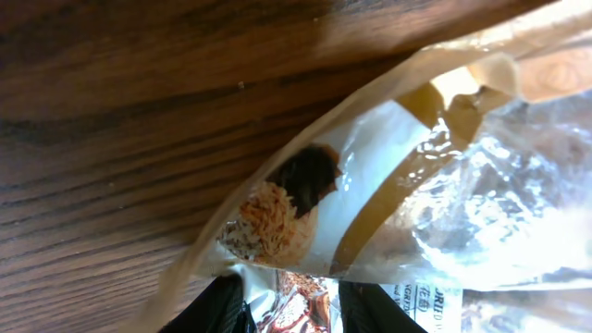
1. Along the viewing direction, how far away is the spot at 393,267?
~89 mm
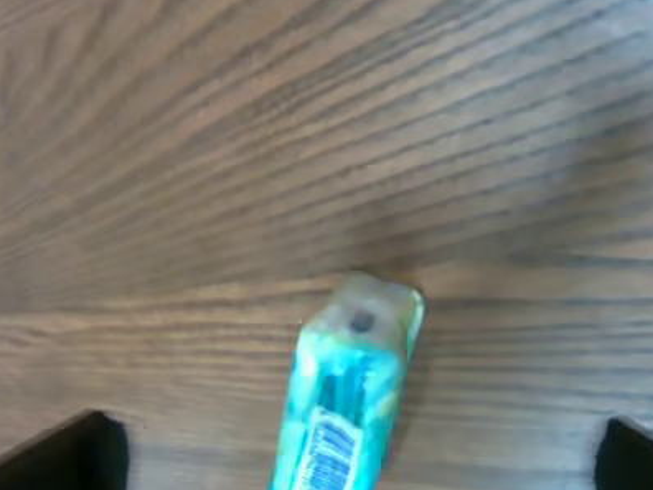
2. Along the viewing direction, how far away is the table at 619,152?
~143 mm
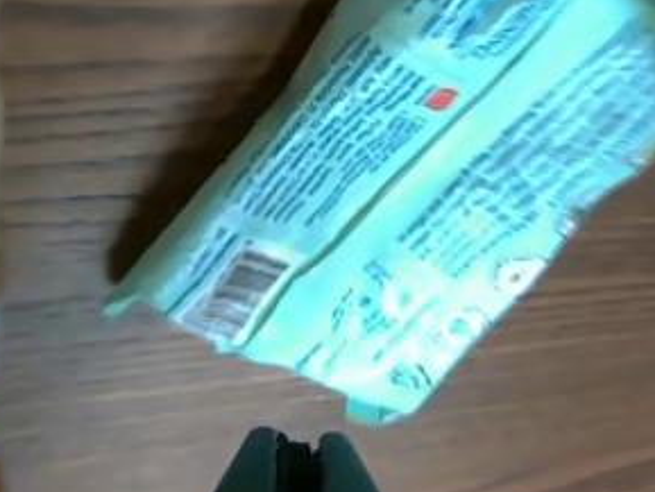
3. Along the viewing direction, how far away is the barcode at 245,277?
~152 mm
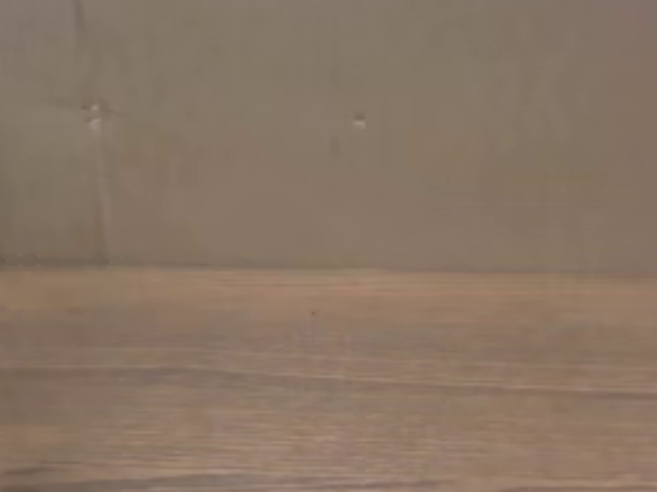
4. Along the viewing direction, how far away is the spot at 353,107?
~590 mm
